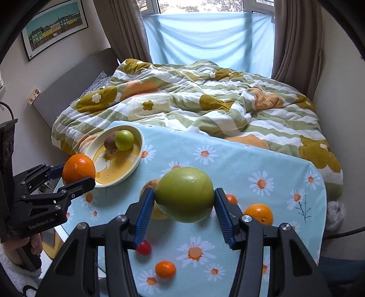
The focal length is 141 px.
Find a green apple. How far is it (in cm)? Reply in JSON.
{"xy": [185, 194], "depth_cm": 10.4}
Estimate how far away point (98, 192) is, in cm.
30.0
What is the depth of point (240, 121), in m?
0.571
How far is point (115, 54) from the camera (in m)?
1.191
